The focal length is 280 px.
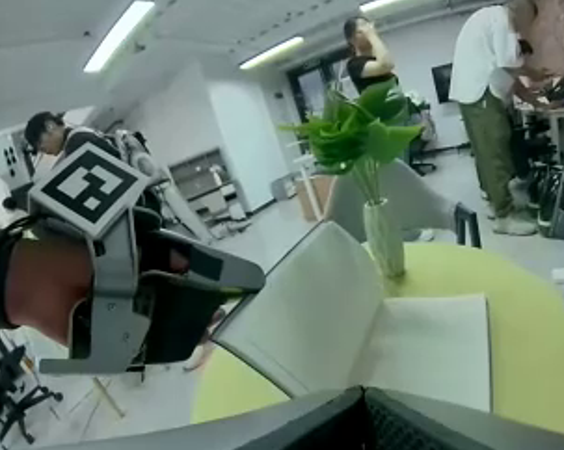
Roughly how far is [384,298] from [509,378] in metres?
0.21

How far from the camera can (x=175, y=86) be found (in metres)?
4.65

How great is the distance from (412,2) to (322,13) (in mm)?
1433

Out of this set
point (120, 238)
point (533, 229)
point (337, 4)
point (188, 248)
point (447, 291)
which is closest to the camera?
point (120, 238)

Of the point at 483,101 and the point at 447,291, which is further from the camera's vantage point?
the point at 483,101

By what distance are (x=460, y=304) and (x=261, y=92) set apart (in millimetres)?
5547

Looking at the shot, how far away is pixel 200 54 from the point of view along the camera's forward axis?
4.26m

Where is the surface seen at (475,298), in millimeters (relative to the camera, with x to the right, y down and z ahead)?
(236, 90, 283)

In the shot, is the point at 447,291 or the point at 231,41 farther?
the point at 231,41

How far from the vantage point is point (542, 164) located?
1400 millimetres

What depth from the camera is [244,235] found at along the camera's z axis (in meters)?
3.87

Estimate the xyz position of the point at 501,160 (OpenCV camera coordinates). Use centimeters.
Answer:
(135.7, -45.6, 141.7)

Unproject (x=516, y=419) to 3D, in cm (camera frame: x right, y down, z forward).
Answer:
(18.4, 16.4, 14.5)

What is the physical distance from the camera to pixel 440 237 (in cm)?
179.8

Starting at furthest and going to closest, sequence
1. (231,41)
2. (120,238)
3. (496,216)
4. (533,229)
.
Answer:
(231,41), (496,216), (533,229), (120,238)

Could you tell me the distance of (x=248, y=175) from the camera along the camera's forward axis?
490.5 centimetres

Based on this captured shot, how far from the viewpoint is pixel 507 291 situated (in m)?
0.28

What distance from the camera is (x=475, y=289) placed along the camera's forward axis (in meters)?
0.31

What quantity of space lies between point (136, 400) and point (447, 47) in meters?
6.00

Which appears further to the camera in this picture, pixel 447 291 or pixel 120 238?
pixel 447 291

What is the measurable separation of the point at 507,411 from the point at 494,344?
0.08 m

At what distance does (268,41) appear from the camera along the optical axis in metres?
4.31

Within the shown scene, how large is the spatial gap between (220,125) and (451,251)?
460.1cm
